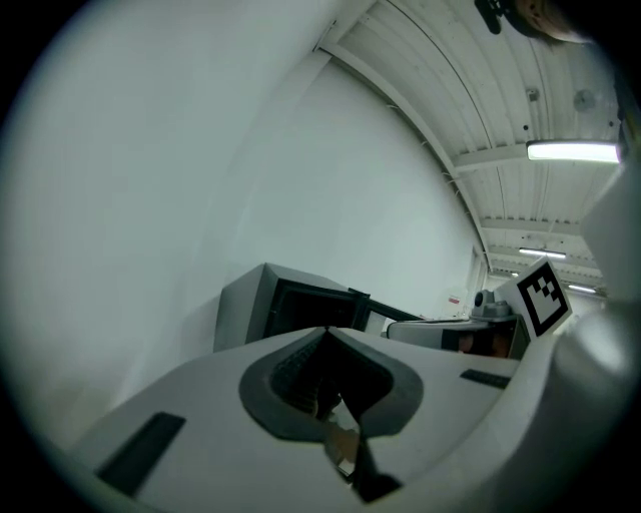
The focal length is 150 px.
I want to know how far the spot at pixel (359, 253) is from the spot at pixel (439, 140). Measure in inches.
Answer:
63.9 inches
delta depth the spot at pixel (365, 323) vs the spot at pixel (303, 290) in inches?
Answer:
3.1 inches
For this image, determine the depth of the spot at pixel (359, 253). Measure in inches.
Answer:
41.1 inches
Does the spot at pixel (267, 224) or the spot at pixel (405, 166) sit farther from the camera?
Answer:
the spot at pixel (405, 166)
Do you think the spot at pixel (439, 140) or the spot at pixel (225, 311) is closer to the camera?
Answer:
the spot at pixel (225, 311)
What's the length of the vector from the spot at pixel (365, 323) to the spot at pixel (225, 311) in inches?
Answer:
27.3 inches
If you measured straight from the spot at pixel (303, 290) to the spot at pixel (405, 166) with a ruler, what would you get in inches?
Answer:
56.3 inches
